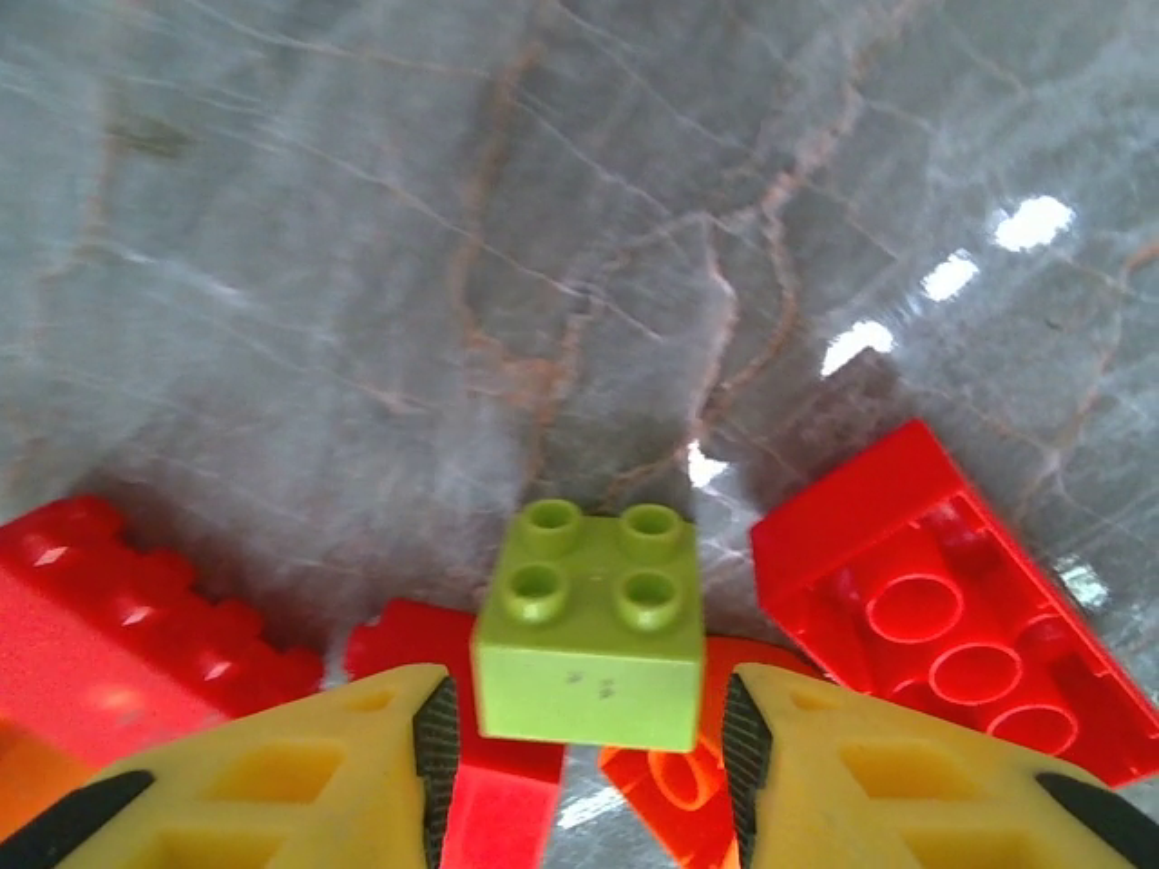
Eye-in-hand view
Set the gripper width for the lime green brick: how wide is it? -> 3.1 centimeters
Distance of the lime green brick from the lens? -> 9.8 centimeters
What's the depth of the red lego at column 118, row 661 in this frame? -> 11.1 centimeters
